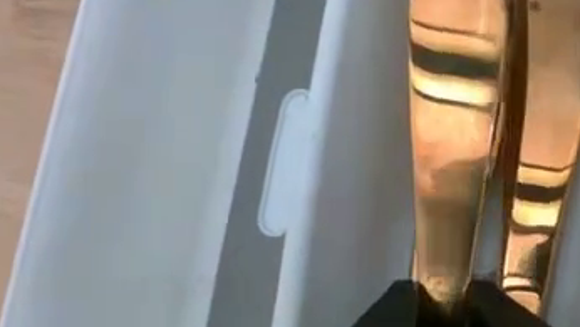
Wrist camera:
The shiny gold knife @ [456, 103] lies at roughly 10.5 centimetres from the camera.
The point at [309, 212] lies at roughly 11.3 centimetres from the camera.
The point at [284, 207] lies at roughly 15.5 centimetres from the camera.
The point at [564, 225] lies at roughly 11.1 centimetres from the camera.
The point at [448, 71] lies at roughly 10.6 centimetres from the camera.
The point at [138, 57] lies at roughly 14.6 centimetres from the camera.
Measured point to point, the point at [284, 207] and the shiny gold knife @ [456, 103] are 6.5 centimetres apart.
